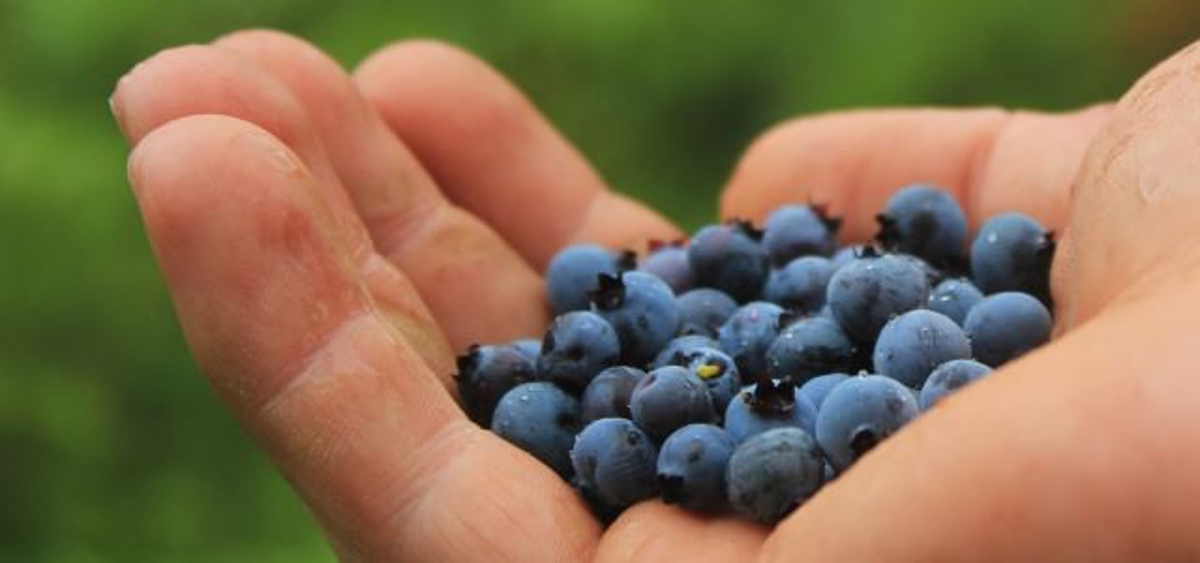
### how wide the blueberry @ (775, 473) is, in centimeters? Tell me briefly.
For the blueberry @ (775, 473), the width is 1.0 centimeters.

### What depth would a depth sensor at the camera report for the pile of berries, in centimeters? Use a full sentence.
From the look of it, the pile of berries is 24.6 centimeters from the camera.

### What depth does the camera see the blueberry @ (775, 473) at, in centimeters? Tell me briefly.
The blueberry @ (775, 473) lies at roughly 21.0 centimeters from the camera.

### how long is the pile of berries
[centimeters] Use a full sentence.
Physically, the pile of berries is about 6.6 centimeters in length.

